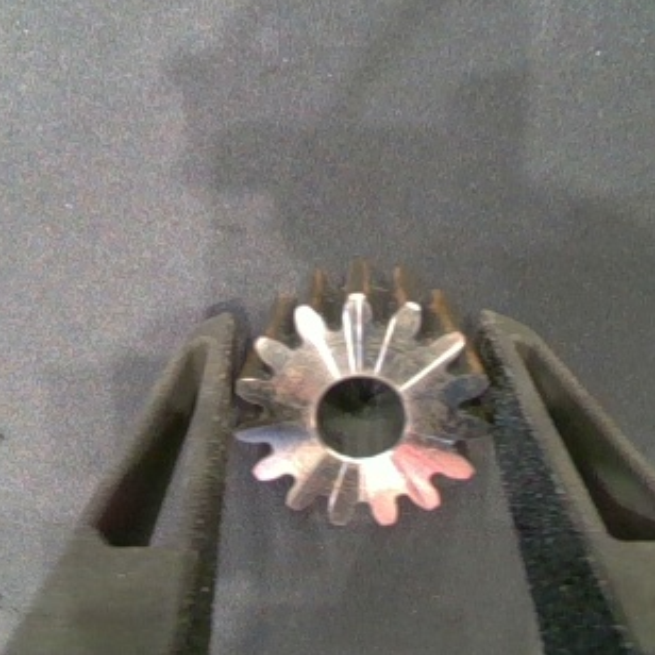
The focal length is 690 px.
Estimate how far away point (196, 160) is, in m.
0.13
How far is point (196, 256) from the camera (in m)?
0.13
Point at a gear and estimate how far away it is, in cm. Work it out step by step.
Position in the image: (362, 426)
Opposite edges: (361, 294), (361, 500)
Size in pixels = 500 - 294 = 206 px
True size ≈ 3.4 cm
Distance = focal length × true size / size in pixels = 690 × 3.4 / 206 = 11.4 cm
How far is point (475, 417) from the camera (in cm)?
11.1
